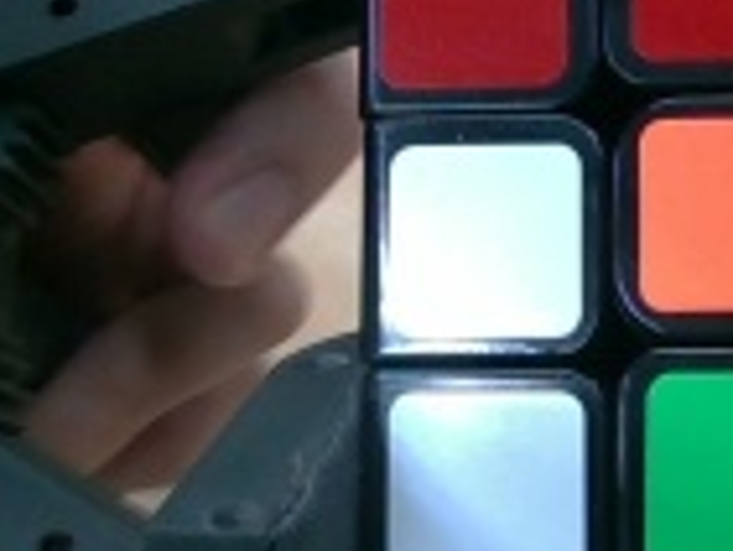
Question: Please compute the straight-line distance between the spot at pixel (304,28) and the spot at pixel (532,330). I need it in metres. No need to be exact.
Answer: about 0.07 m

Question: In this picture, how far from the camera is the spot at pixel (304,28)? I need it in metres. No need to be exact.
Answer: about 0.14 m

Question: How far away from the viewer does the spot at pixel (532,330) sit? I need it in metres. No need to be exact.
Answer: about 0.08 m

